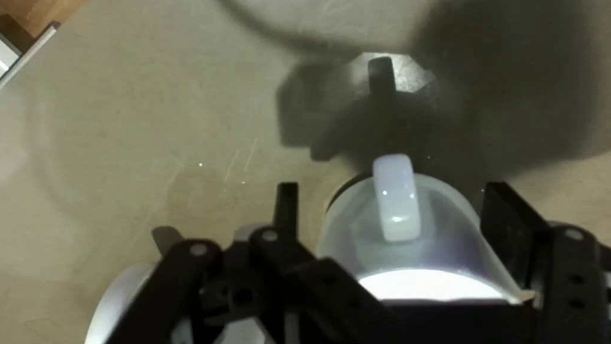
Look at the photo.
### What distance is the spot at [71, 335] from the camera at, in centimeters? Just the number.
31.5

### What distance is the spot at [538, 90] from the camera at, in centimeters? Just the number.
17.9

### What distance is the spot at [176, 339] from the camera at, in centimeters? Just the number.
9.1

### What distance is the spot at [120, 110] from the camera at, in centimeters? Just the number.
20.6

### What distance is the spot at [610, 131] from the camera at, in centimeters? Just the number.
18.5

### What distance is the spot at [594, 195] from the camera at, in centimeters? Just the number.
20.4

